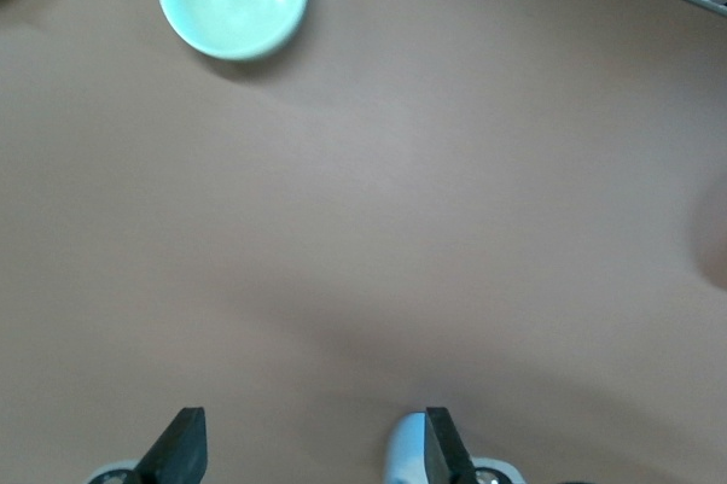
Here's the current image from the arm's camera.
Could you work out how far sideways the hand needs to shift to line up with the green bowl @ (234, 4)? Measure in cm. left: 9.7
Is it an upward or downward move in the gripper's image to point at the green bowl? up
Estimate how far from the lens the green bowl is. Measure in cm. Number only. 45.4
